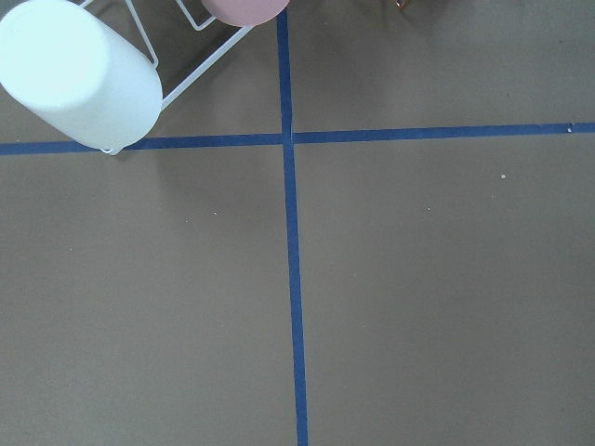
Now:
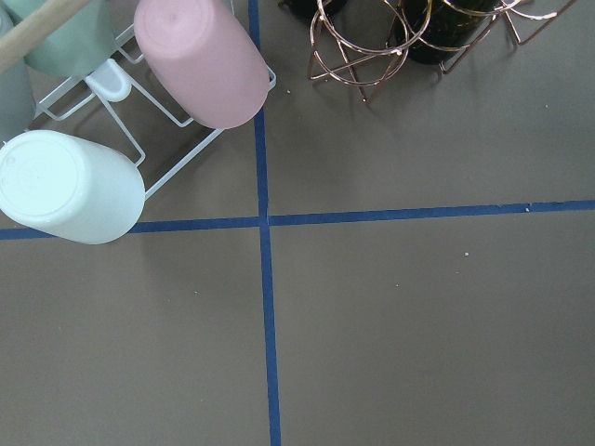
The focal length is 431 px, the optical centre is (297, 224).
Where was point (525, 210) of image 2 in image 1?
[567, 131]
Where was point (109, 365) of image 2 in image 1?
[125, 289]
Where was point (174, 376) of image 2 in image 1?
[193, 301]
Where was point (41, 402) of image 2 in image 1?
[55, 326]
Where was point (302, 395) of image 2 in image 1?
[327, 321]
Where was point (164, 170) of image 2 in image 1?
[178, 80]
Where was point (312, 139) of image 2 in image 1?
[341, 48]
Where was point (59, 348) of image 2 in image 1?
[72, 271]
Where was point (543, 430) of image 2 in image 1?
[573, 359]
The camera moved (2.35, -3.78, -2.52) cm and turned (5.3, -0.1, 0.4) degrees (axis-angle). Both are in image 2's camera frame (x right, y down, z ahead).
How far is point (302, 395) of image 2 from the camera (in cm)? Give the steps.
Match in image 1: (327, 321)
Lens distortion: small
Without the rotation = (327, 321) rotated by (-5.3, 0.1, -0.4) degrees = (329, 364)
Disparity in y = 364 − 395 = -31 px
Pixels from centre = 364 − 224 = 140 px
Depth = (focal length × move down − pixels from centre × move ahead) ÷ disparity = (431 × (-3.78) − 140 × (-2.52)) ÷ (-31) = (-1629.18 − (-352.8)) ÷ (-31) = -1276.38 ÷ (-31) = 41.2 cm
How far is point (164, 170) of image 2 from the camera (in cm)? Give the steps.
Match in image 1: (178, 80)
Lens distortion: small
Without the rotation = (178, 80) rotated by (-5.3, 0.1, -0.4) degrees = (181, 124)
Disparity in y = 124 − 170 = -46 px
Pixels from centre = 124 − 224 = -100 px
Depth = (focal length × move down − pixels from centre × move ahead) ÷ disparity = (431 × (-3.78) − (-100) × (-2.52)) ÷ (-46) = (-1629.18 − 252) ÷ (-46) = -1881.18 ÷ (-46) = 40.9 cm
